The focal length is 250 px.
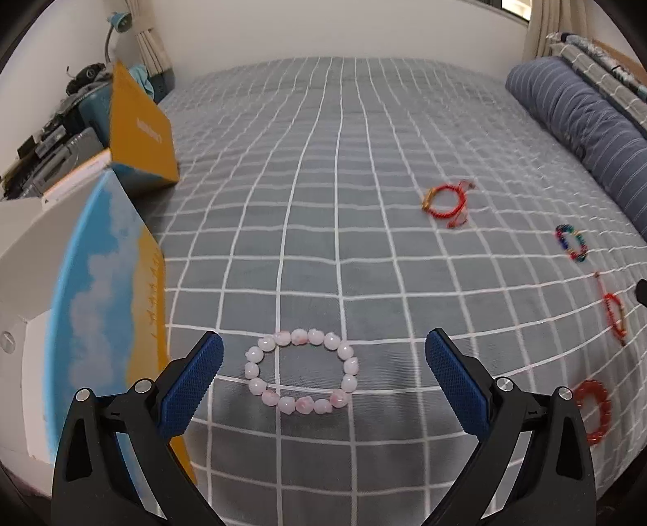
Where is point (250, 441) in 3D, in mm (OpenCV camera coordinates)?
(-49, 118, 131)

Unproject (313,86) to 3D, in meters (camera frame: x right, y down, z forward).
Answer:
(-0.031, -0.529, 0.622)

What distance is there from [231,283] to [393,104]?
1.873 ft

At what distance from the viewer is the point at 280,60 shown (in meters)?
0.77

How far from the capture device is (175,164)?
1.117ft

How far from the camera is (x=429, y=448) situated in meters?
0.12

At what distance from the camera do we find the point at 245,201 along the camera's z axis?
27.6 centimetres

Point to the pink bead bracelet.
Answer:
(302, 371)

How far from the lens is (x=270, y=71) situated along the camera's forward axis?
2.343ft

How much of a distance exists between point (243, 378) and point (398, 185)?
26.2cm

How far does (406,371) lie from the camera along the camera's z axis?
0.513 feet

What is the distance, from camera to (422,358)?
0.16 metres

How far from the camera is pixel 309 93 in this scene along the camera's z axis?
1.940 feet

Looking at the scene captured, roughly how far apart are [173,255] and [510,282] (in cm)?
33.6

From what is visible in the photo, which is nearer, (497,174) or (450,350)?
(450,350)

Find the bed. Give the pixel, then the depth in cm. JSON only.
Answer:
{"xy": [366, 140], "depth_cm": 37.9}

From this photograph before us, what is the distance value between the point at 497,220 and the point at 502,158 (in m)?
0.23

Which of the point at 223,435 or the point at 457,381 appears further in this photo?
the point at 223,435

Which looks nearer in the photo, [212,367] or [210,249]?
[212,367]
